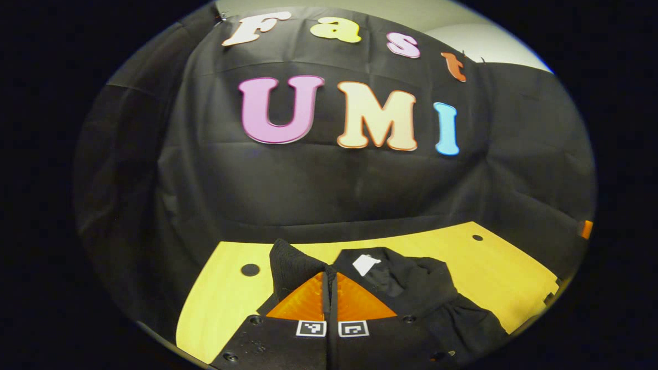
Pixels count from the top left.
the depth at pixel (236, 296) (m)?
I'd estimate 0.263 m.
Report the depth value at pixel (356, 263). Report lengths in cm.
It's roughly 40.6 cm from the lens.
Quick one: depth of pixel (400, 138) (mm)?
It's about 627 mm away.
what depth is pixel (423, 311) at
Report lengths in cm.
I'd say 20.5 cm.
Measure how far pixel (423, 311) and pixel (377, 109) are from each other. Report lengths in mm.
About 695 mm apart.
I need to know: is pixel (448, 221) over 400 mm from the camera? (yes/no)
yes
